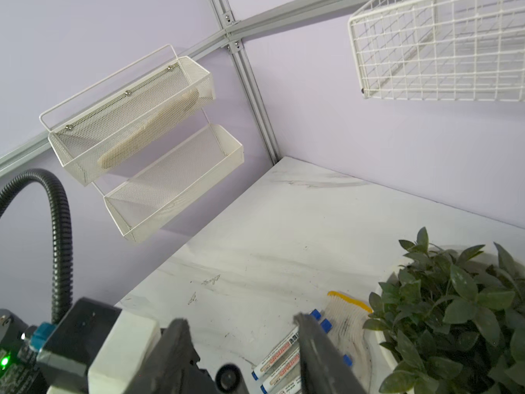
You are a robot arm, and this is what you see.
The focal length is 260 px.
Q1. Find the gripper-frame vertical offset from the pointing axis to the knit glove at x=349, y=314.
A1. down 0.272 m

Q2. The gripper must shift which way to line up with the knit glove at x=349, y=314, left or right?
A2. right

